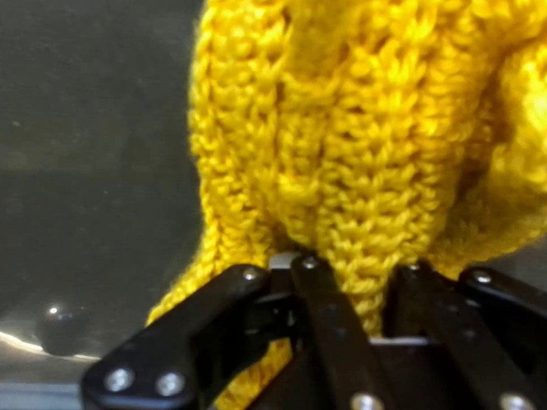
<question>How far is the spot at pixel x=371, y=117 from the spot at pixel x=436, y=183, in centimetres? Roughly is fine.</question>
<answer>3 cm</answer>
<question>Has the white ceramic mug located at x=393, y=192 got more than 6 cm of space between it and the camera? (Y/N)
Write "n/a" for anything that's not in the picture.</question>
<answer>n/a</answer>
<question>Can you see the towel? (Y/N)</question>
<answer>Y</answer>
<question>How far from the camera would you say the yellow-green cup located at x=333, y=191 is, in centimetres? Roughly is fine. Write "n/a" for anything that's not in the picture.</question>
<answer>n/a</answer>
